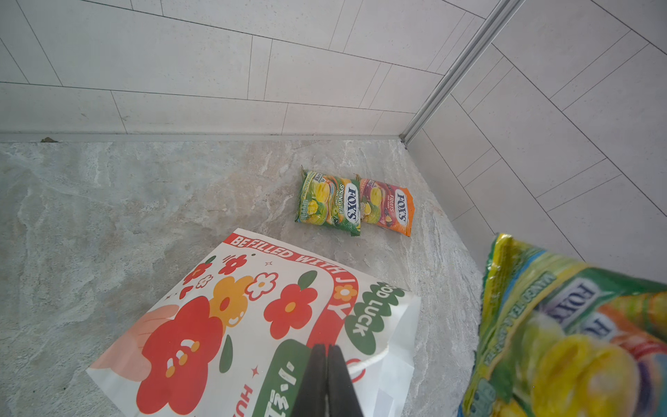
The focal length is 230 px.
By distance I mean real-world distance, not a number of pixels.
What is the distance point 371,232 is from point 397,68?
1.296ft

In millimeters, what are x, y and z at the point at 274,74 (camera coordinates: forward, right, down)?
(486, -101, -288)

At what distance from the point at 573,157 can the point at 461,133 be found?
0.820 ft

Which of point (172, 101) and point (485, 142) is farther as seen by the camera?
point (485, 142)

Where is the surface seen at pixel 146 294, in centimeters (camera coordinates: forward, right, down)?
(34.6, -26.3, 10.1)

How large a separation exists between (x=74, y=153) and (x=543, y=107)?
949mm

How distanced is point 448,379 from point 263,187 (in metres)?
0.520

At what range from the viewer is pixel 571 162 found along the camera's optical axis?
19.75 inches

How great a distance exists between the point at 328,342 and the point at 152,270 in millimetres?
376

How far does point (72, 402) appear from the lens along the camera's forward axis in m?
0.272

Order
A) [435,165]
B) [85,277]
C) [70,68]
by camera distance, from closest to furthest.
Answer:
[85,277], [70,68], [435,165]

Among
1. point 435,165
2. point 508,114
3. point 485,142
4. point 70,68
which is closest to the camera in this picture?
point 70,68

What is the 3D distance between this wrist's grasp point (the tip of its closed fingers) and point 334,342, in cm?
0.9

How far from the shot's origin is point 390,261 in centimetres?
53.8

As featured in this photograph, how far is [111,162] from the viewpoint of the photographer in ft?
1.373

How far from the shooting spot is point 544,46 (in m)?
0.511

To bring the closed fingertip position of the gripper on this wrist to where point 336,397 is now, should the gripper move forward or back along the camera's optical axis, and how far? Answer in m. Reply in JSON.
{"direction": "back", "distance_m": 0.029}

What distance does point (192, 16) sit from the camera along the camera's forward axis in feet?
1.196

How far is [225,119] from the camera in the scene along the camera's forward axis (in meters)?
0.527

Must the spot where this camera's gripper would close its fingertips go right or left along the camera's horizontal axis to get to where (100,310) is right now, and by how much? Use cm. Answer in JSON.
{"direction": "left", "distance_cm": 30.6}

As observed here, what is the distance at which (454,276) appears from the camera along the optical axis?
58.7 cm

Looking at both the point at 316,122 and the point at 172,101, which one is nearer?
the point at 172,101

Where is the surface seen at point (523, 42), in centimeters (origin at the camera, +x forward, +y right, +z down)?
(53.9, 46.5, -38.8)

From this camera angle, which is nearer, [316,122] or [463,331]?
[463,331]

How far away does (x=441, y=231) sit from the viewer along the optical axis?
25.59 inches

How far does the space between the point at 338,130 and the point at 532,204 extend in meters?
0.528

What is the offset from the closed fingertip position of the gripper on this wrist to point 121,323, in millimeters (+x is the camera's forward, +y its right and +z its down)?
(227, -278, 79)
